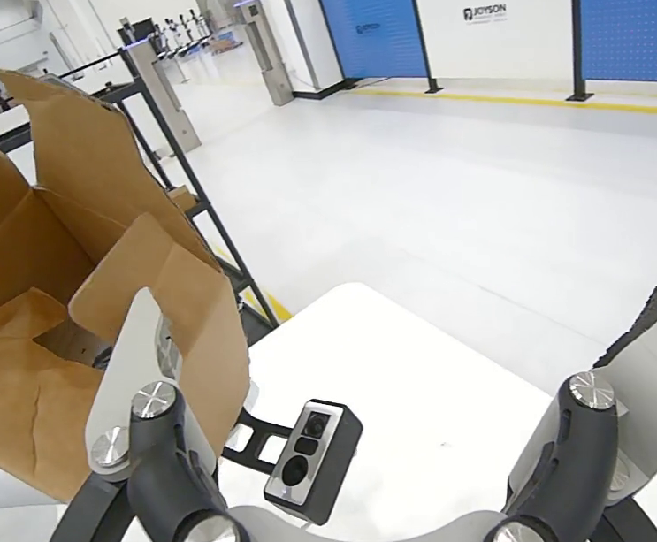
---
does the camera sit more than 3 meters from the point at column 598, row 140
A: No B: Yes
A
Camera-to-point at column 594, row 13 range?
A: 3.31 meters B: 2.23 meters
B
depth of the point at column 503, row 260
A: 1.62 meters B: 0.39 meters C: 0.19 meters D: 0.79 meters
A
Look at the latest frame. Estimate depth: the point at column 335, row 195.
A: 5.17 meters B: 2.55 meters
B
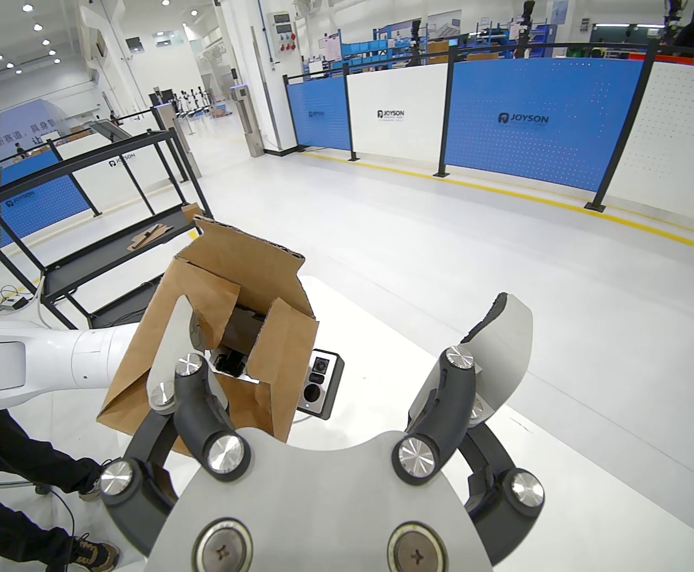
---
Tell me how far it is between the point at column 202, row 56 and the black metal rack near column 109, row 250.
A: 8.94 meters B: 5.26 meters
B
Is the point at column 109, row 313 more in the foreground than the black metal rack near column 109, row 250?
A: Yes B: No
B
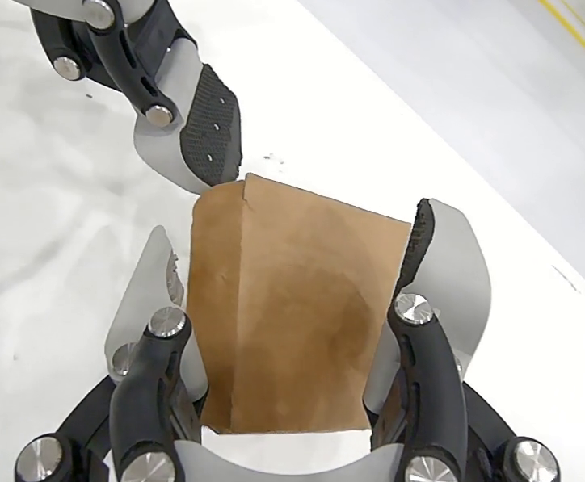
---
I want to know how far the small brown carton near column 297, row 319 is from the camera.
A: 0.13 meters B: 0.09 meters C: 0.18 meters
A
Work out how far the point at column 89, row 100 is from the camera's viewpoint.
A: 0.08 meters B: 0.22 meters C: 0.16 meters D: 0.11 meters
B
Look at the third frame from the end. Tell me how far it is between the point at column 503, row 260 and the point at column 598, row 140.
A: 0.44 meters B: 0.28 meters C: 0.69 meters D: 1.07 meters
D
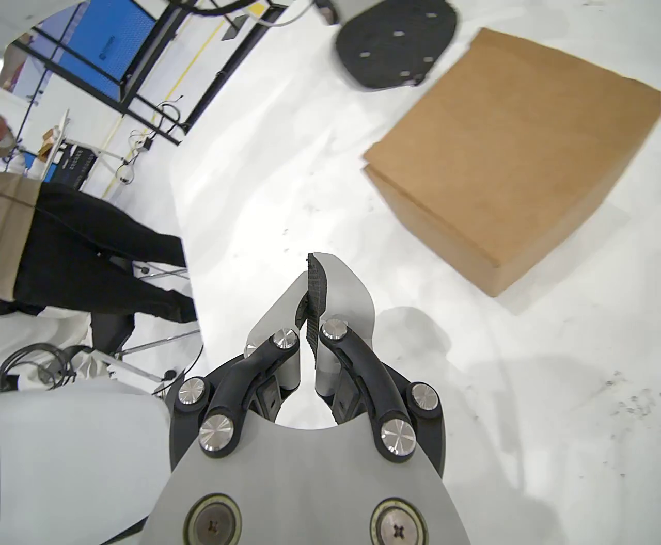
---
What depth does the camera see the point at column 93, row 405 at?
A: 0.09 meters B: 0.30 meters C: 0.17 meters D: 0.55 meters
B
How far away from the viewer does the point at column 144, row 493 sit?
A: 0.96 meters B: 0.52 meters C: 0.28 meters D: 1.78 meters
C
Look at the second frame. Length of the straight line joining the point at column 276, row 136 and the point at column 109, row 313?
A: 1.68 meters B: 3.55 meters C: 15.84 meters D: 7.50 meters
B
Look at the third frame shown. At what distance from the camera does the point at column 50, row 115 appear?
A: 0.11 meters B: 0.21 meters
B
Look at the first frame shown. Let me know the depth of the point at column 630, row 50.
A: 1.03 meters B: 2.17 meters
B
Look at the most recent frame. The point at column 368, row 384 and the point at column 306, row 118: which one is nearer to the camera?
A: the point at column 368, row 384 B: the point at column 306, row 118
A
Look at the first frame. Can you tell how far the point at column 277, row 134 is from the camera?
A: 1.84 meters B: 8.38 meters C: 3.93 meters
C
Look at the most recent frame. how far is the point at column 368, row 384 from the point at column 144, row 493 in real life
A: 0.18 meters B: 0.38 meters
B
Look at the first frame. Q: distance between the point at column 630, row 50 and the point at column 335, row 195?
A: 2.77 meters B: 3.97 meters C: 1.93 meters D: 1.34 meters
C
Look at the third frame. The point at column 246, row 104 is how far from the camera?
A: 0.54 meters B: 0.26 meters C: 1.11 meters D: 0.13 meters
B
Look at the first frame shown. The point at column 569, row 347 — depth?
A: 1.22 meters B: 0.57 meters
A
